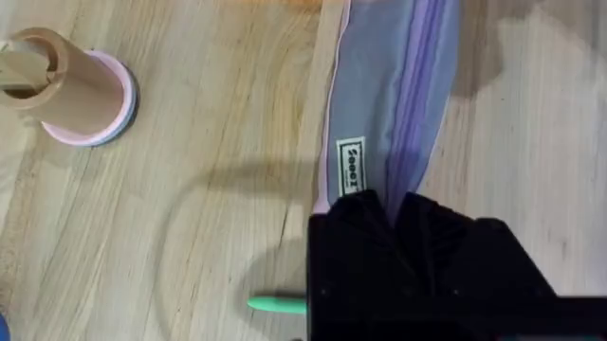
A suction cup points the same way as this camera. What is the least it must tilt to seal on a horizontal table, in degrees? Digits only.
9
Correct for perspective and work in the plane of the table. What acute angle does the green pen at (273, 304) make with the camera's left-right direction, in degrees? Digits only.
4
